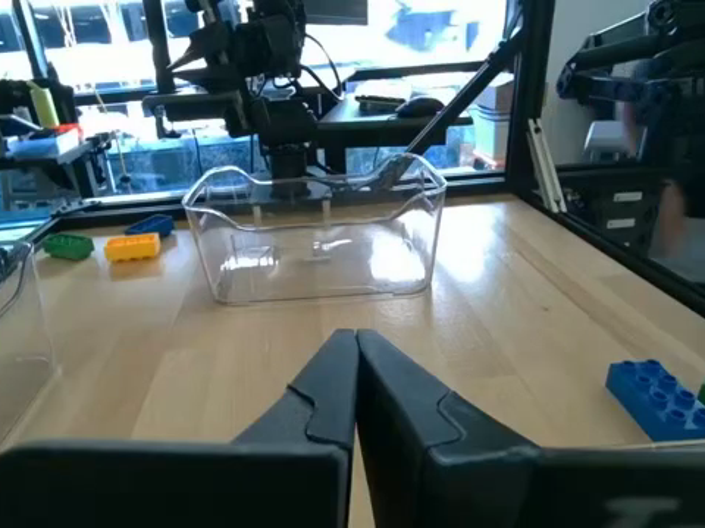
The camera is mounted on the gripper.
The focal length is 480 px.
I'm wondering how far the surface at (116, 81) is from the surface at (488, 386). About 137 inches.
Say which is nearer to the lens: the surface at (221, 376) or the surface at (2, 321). The surface at (221, 376).
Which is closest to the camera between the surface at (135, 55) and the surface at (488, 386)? The surface at (488, 386).
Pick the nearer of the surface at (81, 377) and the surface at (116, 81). The surface at (81, 377).
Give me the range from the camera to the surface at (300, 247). About 19 inches.
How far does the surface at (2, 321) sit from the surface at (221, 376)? About 11 inches.
